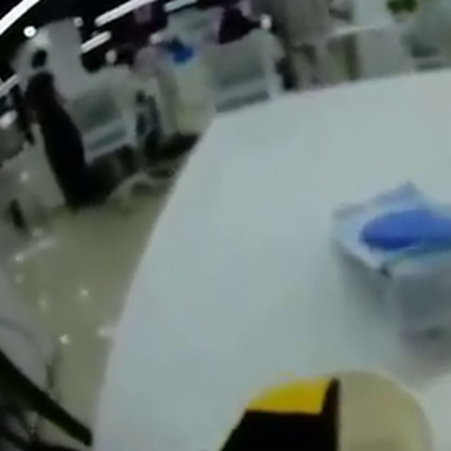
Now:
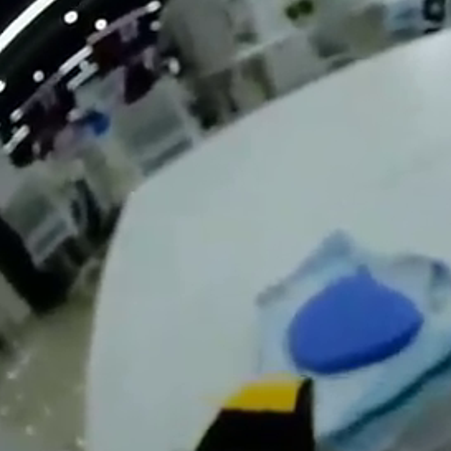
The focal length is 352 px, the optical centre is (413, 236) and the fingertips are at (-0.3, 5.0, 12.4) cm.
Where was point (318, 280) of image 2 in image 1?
[385, 208]
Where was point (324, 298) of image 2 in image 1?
[393, 214]
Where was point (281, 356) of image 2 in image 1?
[354, 243]
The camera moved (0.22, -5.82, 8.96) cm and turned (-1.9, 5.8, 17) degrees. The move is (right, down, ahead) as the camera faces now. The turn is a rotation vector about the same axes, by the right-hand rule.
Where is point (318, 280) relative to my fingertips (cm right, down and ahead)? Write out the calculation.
Match in image 1: (385, 208)
Lens distortion: small
With the camera's turn undone = (385, 208) rotated by (1.9, -5.8, -17) degrees = (340, 211)
Shift in y = 211 - 280 = -69 px
Pixels from centre = 211 - 236 = -25 px
Depth = (focal length × move down - pixels from centre × move ahead) / shift = (352 × (-5.82) - (-25) × 8.96) / (-69) = (-2048.64 - (-224)) / (-69) = -1824.64 / (-69) = 26.4 cm
Right of the camera ≈ -7.4 cm
Down from the camera ≈ 3.4 cm
Offset = (right, down, depth) - fingertips = (-7.4, 3.4, 26.4) - (-0.3, 5.0, 12.4) = (-7.1, -1.6, 14.0) cm
If I closed now, would that point be between the fingertips? no
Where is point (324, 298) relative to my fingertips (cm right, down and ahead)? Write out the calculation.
Match in image 1: (393, 214)
Lens distortion: small
With the camera's turn undone = (393, 214) rotated by (1.9, -5.8, -17) degrees = (350, 214)
Shift in y = 214 - 298 = -84 px
Pixels from centre = 214 - 236 = -22 px
Depth = (focal length × move down - pixels from centre × move ahead) / shift = (352 × (-5.82) - (-22) × 8.96) / (-84) = (-2048.64 - (-197.12)) / (-84) = -1851.52 / (-84) = 22.0 cm
Right of the camera ≈ -5.7 cm
Down from the camera ≈ 4.0 cm
Offset = (right, down, depth) - fingertips = (-5.7, 4.0, 22.0) - (-0.3, 5.0, 12.4) = (-5.4, -1.0, 9.6) cm
If I closed now, would that point be between the fingertips? no
